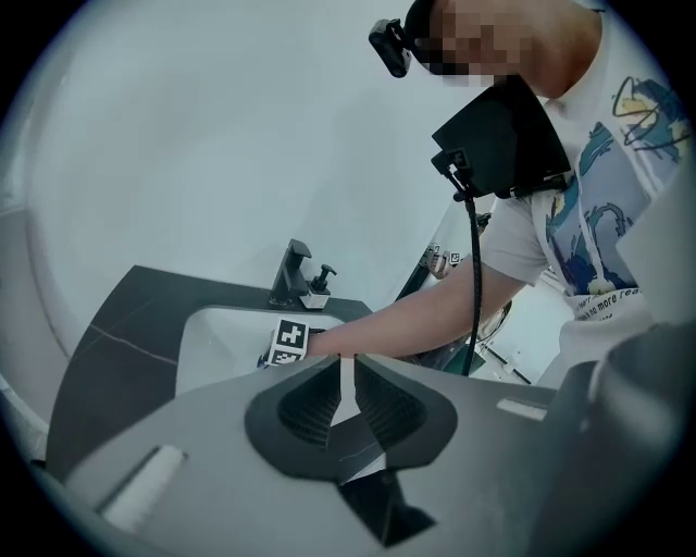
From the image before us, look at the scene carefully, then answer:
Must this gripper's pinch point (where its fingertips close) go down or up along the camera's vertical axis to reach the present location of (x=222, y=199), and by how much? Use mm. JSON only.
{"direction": "up", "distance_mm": 232}

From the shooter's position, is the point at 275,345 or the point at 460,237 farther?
the point at 460,237

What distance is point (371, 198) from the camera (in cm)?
50.5

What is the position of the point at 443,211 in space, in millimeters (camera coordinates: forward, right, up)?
(723, 467, 331)

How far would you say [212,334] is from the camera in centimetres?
30.0

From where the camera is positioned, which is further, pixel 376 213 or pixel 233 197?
pixel 376 213

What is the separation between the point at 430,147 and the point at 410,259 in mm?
494

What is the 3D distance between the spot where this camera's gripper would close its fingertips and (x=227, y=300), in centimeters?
38.3

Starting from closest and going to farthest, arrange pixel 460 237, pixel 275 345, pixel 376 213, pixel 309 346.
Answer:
pixel 275 345, pixel 309 346, pixel 376 213, pixel 460 237

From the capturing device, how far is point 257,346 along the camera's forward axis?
0.38 m

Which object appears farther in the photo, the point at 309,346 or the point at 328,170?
the point at 328,170

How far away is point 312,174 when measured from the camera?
15.05 inches

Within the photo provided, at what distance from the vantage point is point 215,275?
368 millimetres

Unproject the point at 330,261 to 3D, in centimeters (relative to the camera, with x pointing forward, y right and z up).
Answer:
(54.7, -6.5, 5.4)

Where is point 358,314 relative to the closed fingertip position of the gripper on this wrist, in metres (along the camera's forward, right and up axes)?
(0.498, 0.025, -0.087)

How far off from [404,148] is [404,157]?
0.099ft

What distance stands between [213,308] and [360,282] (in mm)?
506

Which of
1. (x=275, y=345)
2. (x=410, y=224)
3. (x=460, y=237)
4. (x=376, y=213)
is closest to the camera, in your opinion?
(x=275, y=345)

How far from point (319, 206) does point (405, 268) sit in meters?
0.52

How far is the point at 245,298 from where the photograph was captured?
383 millimetres

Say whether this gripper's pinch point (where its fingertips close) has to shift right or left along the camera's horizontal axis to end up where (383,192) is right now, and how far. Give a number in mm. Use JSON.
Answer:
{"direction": "right", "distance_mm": 106}

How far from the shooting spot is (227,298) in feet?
1.15

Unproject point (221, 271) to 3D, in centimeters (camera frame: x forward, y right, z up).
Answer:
(37.2, -34.1, 1.7)

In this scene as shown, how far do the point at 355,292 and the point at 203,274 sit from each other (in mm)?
528

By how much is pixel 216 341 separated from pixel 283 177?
0.42 m

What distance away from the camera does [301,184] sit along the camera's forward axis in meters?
0.38

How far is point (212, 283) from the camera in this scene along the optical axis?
359mm
